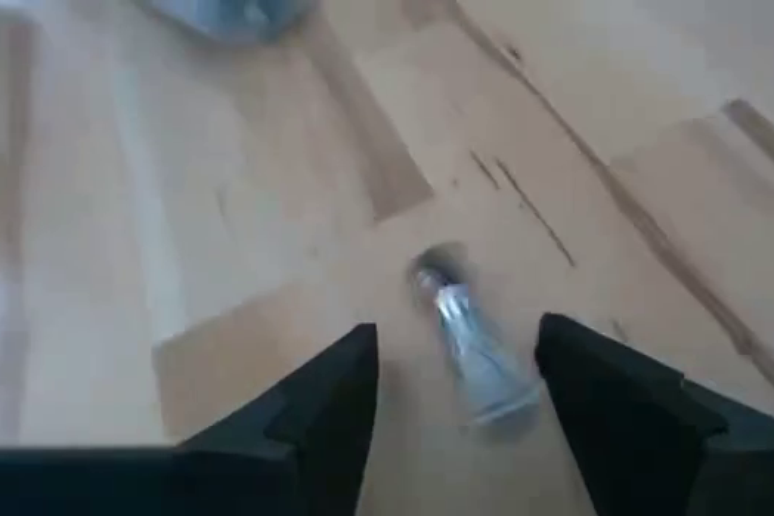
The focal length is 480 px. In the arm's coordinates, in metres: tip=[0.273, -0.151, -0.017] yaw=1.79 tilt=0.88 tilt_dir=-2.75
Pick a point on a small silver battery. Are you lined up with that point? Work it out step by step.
Small silver battery: at (468, 355)
Spot straight below the gripper: (464, 348)
Gap right in the image ~ 0.001 m
Gap up in the image ~ -0.002 m
Image right, in the arm's axes = (cos(yaw), sin(yaw)) = (cos(1.79), sin(1.79)) = (-0.217, 0.976)
Image up, in the arm's axes = (-sin(yaw), cos(yaw)) = (-0.976, -0.217)
Move = gap right * image right + gap up * image up = 0.001 * (-0.217, 0.976) + (-0.002) * (-0.976, -0.217) = (0.002, 0.001) m
New position = tip + move = (0.273, -0.151) + (0.002, 0.001) = (0.275, -0.150) m
Length of the move = sqrt(0.002**2 + 0.001**2) = 0.002 m
Lined up (within 0.02 m)? 0.002 < 0.02, so yes
